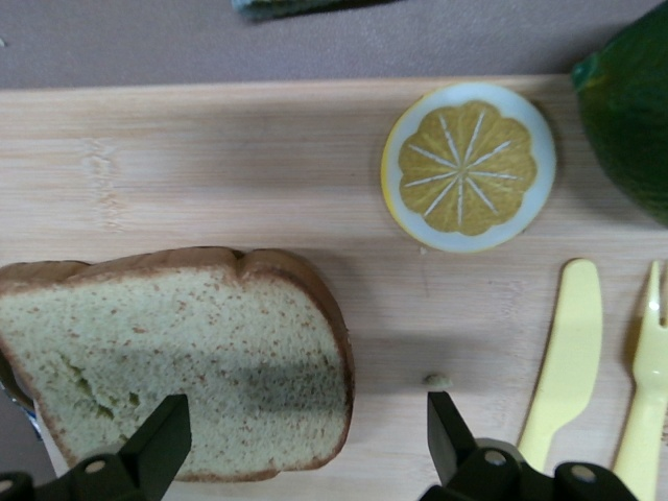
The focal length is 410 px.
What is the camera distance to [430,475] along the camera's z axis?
198 mm

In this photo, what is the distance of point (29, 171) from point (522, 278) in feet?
0.641

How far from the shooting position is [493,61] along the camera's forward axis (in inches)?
5.44

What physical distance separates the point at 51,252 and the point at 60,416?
0.076 metres

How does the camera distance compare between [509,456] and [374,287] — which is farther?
[374,287]

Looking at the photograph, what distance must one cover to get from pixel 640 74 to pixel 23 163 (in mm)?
200

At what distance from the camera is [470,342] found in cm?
16.8

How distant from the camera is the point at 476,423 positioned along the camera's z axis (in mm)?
183

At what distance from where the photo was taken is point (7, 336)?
16.6cm

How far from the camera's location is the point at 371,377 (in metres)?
0.180

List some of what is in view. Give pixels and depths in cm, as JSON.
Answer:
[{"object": "yellow knife", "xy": [568, 356], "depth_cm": 16.5}, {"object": "lemon slice", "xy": [468, 165], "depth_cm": 13.8}]

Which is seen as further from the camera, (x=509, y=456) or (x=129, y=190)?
(x=129, y=190)

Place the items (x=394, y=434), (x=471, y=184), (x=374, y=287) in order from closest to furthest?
1. (x=471, y=184)
2. (x=374, y=287)
3. (x=394, y=434)

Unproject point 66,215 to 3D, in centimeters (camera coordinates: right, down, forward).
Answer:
(-10.9, -1.5, 16.2)

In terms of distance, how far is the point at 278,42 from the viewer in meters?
0.141

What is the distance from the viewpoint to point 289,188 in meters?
0.150

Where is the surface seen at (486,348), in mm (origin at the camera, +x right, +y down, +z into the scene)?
(63, 40, 168)

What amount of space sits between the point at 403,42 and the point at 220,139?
7.2 cm
